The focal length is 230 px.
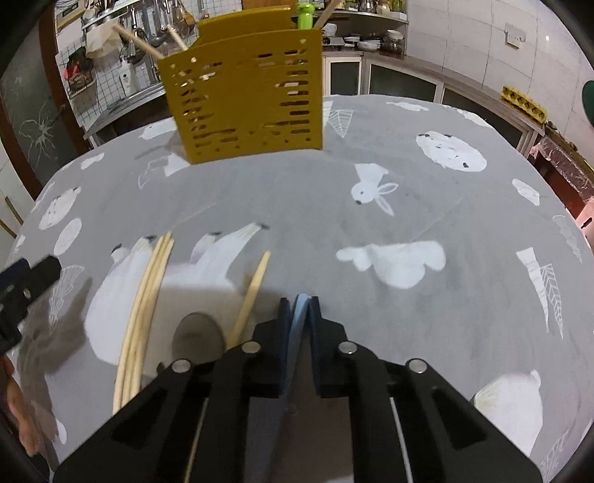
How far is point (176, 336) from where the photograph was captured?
0.385 feet

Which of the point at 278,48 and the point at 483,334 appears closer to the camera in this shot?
the point at 483,334

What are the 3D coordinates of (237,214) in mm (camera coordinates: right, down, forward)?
(-47, -23, 173)

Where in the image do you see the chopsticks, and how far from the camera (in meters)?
(148,293), 0.134 meters

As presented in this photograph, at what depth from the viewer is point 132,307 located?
12.7cm

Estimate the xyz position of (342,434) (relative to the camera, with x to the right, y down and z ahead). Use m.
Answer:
(0.022, 0.095, 0.083)

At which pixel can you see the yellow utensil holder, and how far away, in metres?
(245, 96), 0.178 metres

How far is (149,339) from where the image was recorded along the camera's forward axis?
0.12 meters

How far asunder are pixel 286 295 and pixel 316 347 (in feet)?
0.17

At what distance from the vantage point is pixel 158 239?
0.17 metres

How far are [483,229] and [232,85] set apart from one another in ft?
0.85

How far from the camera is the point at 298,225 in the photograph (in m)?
0.16

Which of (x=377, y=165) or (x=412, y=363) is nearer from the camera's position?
(x=412, y=363)

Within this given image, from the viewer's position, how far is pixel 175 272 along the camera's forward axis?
0.14m

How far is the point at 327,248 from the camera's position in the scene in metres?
0.15

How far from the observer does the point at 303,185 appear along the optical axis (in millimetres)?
190

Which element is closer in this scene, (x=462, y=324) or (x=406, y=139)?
(x=462, y=324)

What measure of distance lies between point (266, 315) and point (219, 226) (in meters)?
0.08

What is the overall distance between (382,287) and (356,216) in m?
0.06

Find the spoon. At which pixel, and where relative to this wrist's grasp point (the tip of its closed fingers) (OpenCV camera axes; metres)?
(198, 334), offset (-0.059, 0.016, -0.012)
